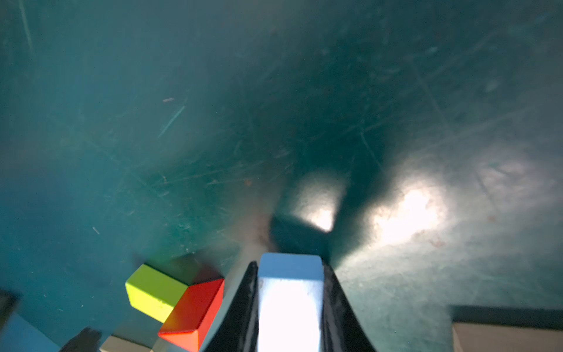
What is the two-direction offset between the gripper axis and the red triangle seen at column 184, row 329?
Roughly 2.2 inches left and 1.2 inches down.
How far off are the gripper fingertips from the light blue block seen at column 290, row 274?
It's 0.7 inches.
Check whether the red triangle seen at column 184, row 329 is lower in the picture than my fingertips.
Yes.
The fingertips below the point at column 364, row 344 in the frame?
No.
